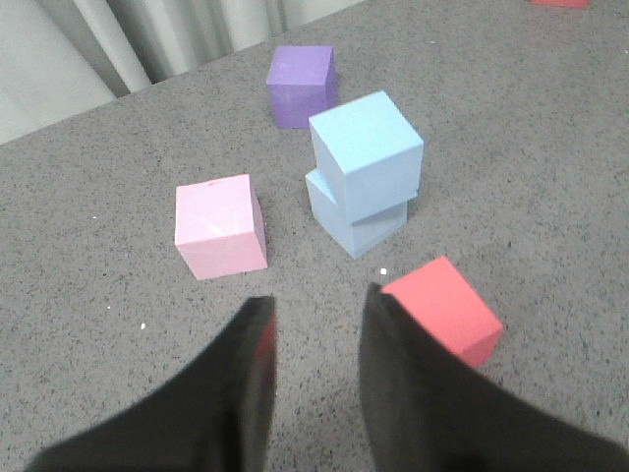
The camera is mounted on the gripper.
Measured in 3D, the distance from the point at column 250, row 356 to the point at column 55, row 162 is 52 centimetres.
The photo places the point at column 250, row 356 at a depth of 9 centimetres.
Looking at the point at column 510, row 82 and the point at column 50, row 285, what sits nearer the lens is the point at column 50, row 285.
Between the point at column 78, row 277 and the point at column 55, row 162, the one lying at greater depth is the point at column 55, row 162.
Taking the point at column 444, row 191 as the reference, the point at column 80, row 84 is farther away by 11 centimetres.
